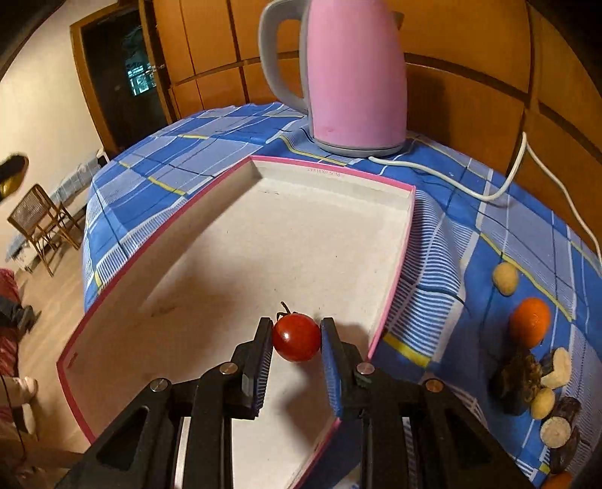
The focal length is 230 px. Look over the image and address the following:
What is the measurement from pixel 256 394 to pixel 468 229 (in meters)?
0.225

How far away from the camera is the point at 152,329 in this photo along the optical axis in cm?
14.7

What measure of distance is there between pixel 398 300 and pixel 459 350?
5.5 cm

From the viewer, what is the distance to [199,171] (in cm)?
31.7

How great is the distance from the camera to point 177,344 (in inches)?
5.47

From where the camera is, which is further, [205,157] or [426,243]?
[205,157]

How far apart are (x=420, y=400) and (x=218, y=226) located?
8.23 inches

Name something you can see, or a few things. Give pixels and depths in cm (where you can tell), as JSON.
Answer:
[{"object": "smooth pink kettle", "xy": [355, 75], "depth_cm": 19.5}, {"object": "pink-rimmed tray", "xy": [395, 260]}, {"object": "cherry tomato", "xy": [296, 337], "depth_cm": 11.1}]

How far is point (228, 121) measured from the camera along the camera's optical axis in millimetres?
499

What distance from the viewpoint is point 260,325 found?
111 mm

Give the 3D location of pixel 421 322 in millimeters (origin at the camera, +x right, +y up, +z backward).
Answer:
(82, -39, -132)

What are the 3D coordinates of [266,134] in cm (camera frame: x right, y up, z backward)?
(-5.1, 22.4, -35.9)

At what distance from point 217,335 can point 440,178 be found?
0.291 meters

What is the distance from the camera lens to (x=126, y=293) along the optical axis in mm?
157

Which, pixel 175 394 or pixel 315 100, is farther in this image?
pixel 315 100

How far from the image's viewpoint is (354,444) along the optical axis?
0.304 ft

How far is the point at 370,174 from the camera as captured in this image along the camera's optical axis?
0.635 ft

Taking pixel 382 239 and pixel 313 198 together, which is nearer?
pixel 382 239
